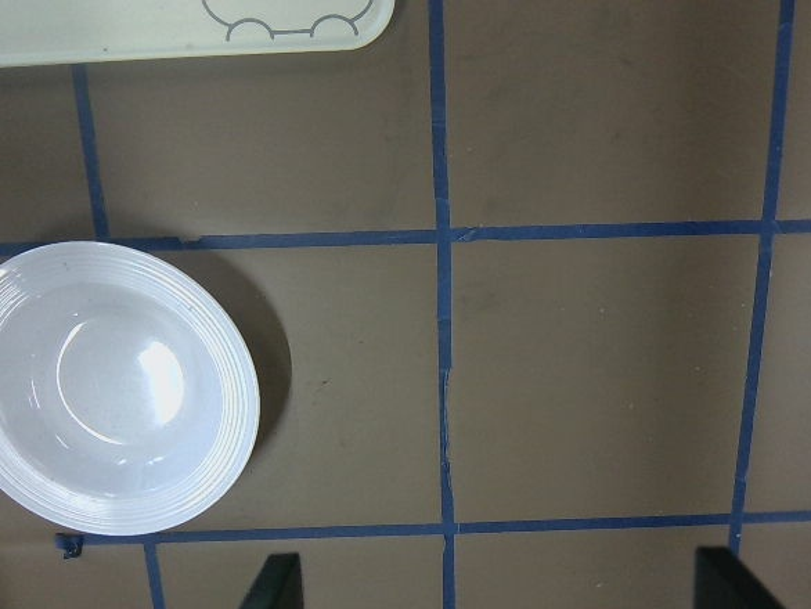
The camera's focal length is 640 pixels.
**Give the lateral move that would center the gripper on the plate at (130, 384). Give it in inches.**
9.8 inches to the left.

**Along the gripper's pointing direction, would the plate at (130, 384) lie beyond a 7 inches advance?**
Yes.

